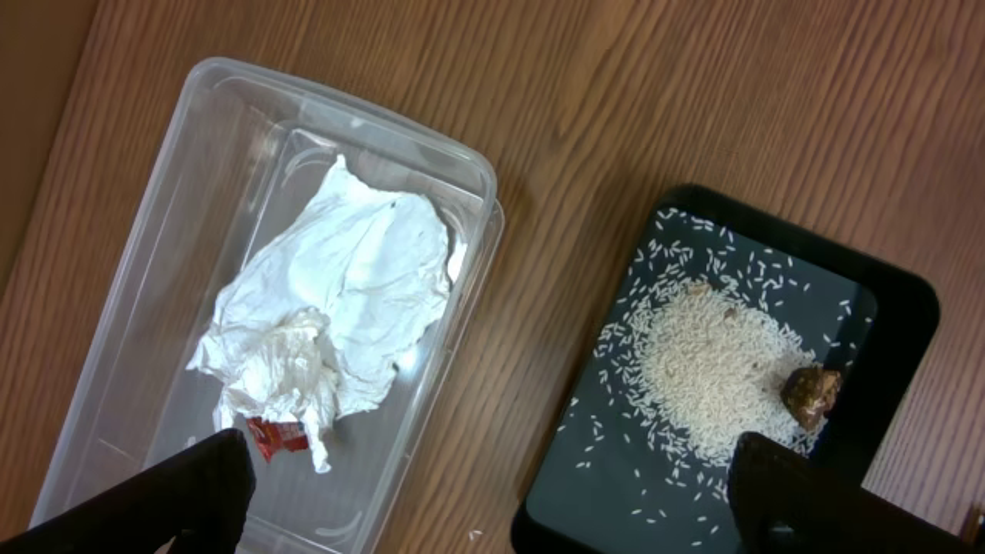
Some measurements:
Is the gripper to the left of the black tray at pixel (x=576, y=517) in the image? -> yes
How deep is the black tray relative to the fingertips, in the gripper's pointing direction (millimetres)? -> 186 mm
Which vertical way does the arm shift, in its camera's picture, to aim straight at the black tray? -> down
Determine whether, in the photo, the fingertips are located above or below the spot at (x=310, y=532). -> above
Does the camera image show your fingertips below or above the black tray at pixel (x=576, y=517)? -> above
